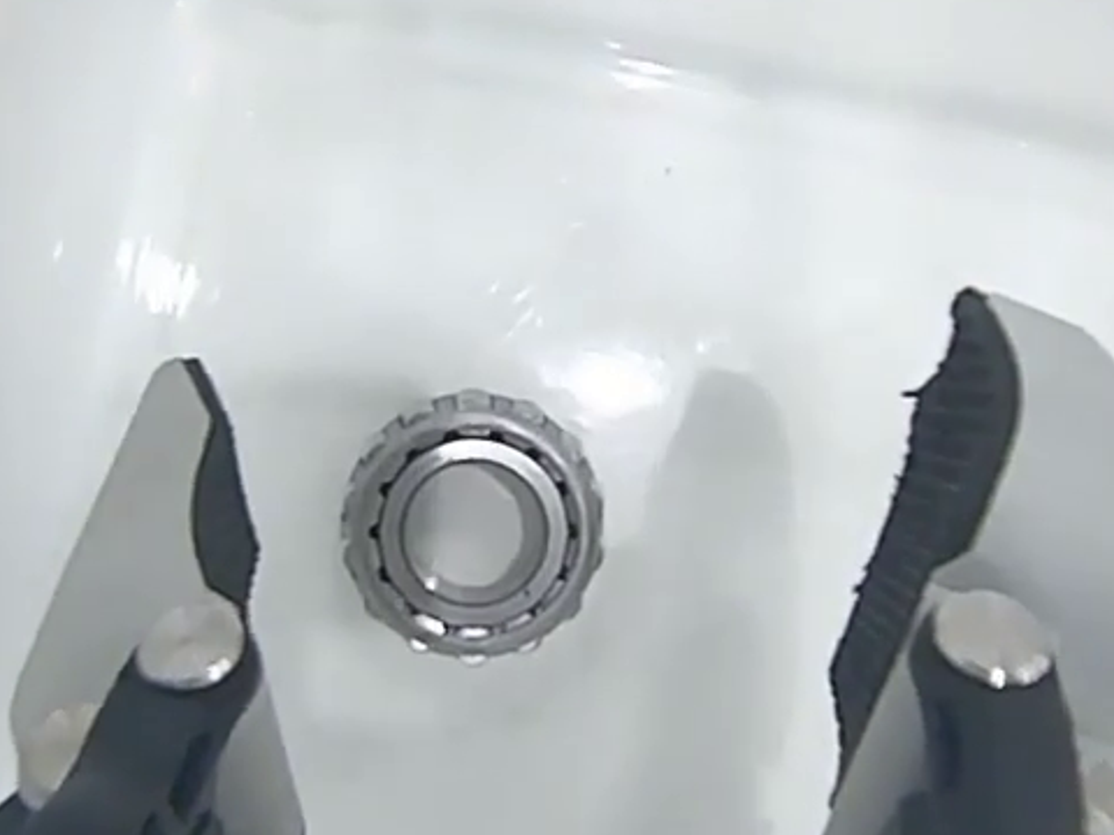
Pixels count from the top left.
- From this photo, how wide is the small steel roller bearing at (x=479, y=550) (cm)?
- 3.5 cm wide.
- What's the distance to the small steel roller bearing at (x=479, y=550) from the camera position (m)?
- The depth is 0.160 m.
